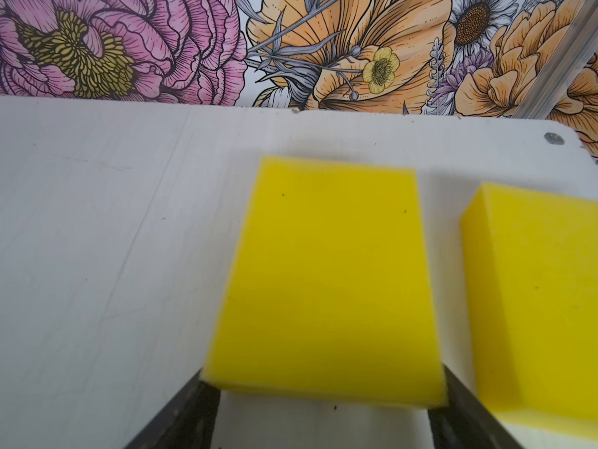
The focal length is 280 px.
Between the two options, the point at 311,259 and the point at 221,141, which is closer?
the point at 311,259

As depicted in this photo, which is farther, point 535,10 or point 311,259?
point 535,10

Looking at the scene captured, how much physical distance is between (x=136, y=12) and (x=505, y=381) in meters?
0.422

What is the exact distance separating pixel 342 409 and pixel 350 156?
0.122 metres

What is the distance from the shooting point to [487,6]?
0.371m

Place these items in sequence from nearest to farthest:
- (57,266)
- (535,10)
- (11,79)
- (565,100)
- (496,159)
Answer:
(57,266)
(496,159)
(11,79)
(535,10)
(565,100)

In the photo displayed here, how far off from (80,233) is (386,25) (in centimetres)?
40.8

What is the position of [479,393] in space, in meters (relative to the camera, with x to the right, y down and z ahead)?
(0.065, 0.057, 0.096)

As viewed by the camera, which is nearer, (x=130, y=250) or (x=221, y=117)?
(x=130, y=250)

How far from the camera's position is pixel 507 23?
0.396 metres

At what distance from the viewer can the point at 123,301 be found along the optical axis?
0.125 m

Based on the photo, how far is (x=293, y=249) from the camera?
0.327 feet

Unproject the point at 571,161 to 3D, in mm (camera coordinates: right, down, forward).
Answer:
(171, -37, 160)

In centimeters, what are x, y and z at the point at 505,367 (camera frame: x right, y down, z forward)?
(6.6, 4.2, 8.3)

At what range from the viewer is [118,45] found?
0.336 metres

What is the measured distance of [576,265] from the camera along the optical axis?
9.6cm

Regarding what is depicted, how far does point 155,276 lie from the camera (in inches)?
5.12

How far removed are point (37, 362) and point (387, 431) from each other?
5.09 inches

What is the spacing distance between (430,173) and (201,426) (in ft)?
0.504

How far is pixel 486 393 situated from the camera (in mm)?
91

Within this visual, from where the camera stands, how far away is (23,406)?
0.348 ft

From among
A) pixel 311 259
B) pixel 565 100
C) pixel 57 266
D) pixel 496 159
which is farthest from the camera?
pixel 565 100

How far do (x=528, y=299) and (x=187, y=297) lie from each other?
13.1 centimetres
